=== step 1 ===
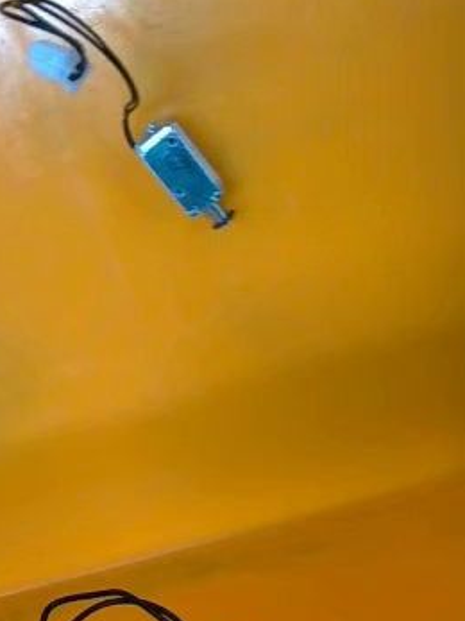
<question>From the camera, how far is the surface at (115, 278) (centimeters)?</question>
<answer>I'd estimate 19.1 centimeters.</answer>
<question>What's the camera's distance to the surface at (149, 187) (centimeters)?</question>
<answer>Looks like 18.2 centimeters.</answer>
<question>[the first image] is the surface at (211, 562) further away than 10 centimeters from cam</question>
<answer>Yes.</answer>
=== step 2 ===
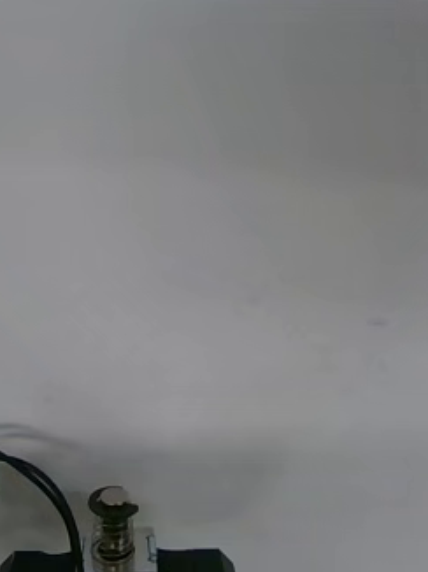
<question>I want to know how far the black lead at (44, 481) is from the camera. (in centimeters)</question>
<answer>Looks like 10.4 centimeters.</answer>
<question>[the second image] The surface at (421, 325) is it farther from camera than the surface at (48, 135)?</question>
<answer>Yes.</answer>
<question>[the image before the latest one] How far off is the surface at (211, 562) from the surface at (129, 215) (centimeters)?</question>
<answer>I get 11.4 centimeters.</answer>
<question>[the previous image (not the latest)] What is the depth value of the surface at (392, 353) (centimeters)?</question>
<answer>Its depth is about 20.2 centimeters.</answer>
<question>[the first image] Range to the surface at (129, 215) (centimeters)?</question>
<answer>Maybe 18.5 centimeters.</answer>
